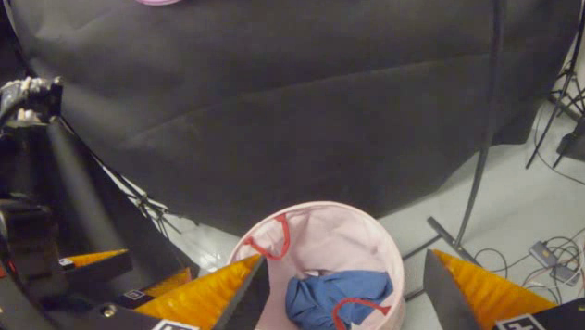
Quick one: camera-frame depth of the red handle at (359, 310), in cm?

71.8 cm.

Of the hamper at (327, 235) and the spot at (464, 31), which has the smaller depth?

The spot at (464, 31).

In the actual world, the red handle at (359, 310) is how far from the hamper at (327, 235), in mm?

260 mm.

